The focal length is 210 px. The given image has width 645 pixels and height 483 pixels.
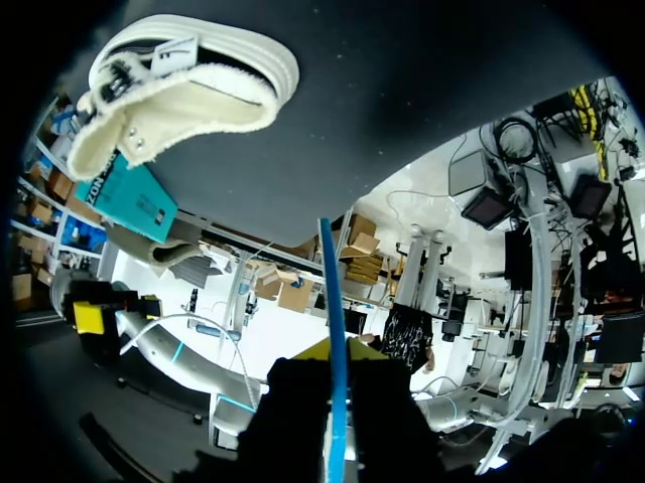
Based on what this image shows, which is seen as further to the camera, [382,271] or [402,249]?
[382,271]

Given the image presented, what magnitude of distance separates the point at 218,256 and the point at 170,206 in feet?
3.085

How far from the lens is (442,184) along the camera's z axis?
1.195 metres

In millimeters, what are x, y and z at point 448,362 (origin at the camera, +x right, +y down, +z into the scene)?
(2414, 2270, 3675)

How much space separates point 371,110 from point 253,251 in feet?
4.296

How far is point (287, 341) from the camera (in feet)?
10.184

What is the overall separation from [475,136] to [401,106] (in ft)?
2.908

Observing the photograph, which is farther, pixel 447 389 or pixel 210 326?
pixel 447 389

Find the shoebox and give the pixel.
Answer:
(131, 196)

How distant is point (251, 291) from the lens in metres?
1.683

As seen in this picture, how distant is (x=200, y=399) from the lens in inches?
86.16

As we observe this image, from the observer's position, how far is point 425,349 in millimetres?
1581

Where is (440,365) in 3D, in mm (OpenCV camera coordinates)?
(2184, 2276, 3625)

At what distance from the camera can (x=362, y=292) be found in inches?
136.07

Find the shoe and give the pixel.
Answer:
(181, 91)

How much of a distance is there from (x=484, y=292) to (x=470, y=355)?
1629 mm

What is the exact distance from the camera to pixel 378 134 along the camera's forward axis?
17.5cm

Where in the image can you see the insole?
[333, 301]

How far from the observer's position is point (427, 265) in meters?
1.874

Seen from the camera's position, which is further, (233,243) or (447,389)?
(447,389)
